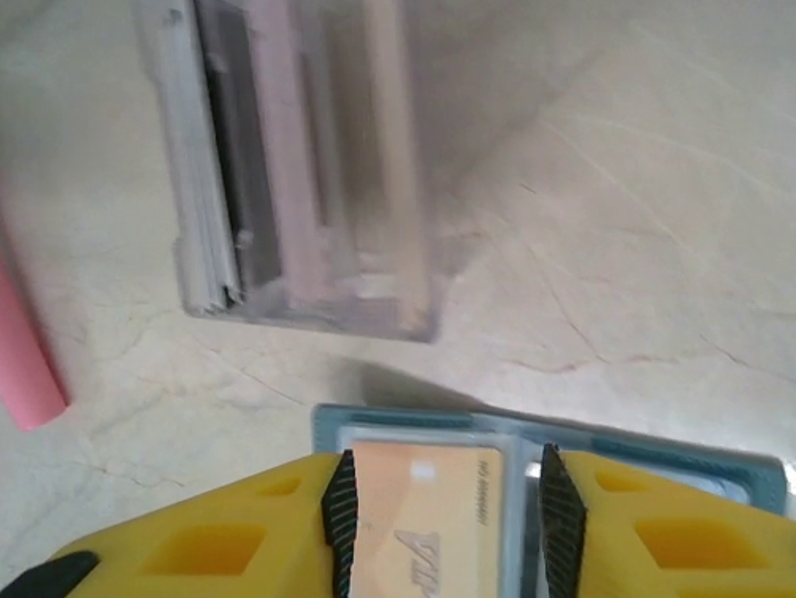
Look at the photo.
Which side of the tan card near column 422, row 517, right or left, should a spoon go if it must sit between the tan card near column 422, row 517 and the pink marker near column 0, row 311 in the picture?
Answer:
Left.
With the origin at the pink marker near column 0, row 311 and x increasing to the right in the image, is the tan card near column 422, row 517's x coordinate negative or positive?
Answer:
Positive.
